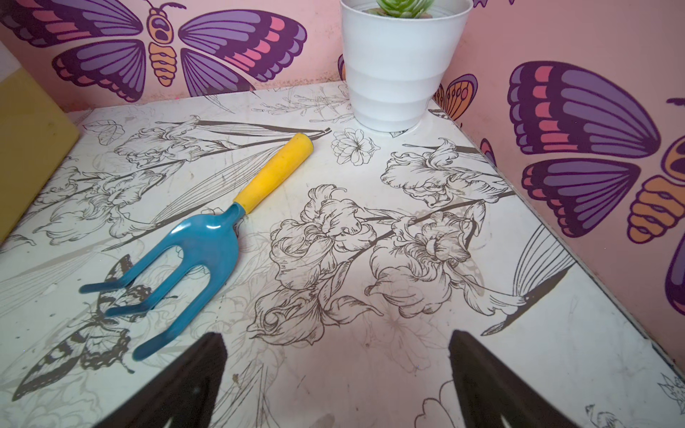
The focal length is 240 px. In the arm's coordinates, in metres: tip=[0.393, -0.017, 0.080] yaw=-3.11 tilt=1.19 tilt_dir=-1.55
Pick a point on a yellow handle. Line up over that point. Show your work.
Yellow handle: at (298, 149)
Spot straight below the gripper: (336, 380)
Offset right in the picture ≈ -0.040 m
Offset up in the picture ≈ 0.183 m
Picture right, in the arm's axes = (cos(yaw), sin(yaw)) = (cos(-3.11), sin(-3.11)) = (-1.000, -0.032)
Picture up, in the arm's axes = (-sin(yaw), cos(yaw)) = (0.032, -1.000)
Move = offset right × picture right + offset up × picture up = -0.040 × (-1.000, -0.032) + 0.183 × (0.032, -1.000) = (0.046, -0.182) m
Goal = tip + move = (0.393, -0.017) + (0.046, -0.182) = (0.439, -0.199) m
Length of the move = √(0.046² + (-0.182)²) = 0.188 m
Lined up already (within 0.02 m)? 0.188 ≥ 0.02, so no
